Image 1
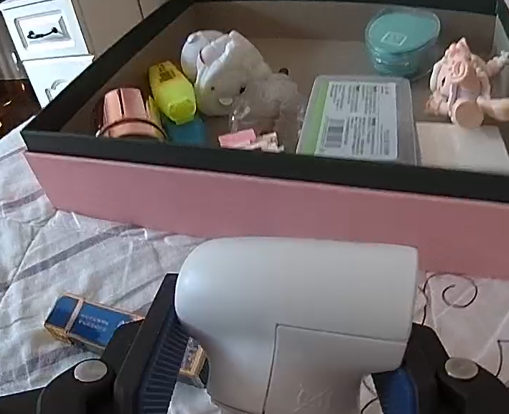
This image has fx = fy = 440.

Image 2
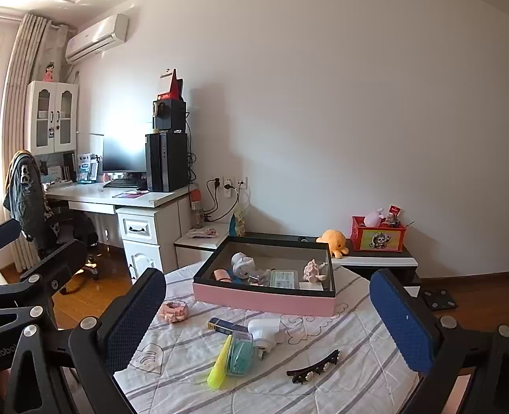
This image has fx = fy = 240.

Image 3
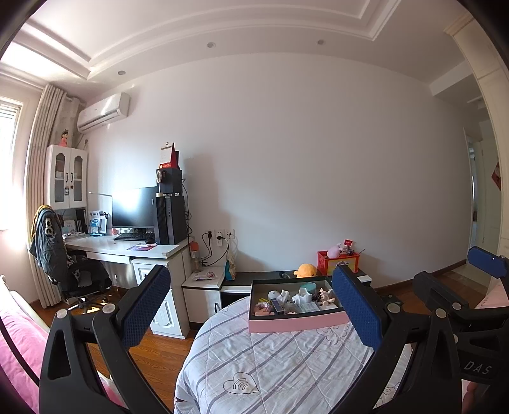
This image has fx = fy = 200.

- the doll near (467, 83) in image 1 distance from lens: 0.205 m
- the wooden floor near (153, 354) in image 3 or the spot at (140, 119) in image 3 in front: the wooden floor near (153, 354) in image 3
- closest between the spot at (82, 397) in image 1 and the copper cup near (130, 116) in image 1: the spot at (82, 397) in image 1
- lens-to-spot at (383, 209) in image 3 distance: 1.619 m
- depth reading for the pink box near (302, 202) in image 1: 0.187 m
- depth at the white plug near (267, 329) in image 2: 0.347 m
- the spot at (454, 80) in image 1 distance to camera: 0.208 m
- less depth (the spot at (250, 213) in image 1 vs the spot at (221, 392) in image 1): the spot at (221, 392) in image 1
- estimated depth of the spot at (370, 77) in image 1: 0.250 m
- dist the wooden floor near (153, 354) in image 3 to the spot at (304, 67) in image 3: 2.899 m
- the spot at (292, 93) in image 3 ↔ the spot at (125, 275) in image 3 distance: 2.645 m
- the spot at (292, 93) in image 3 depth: 1.633 m
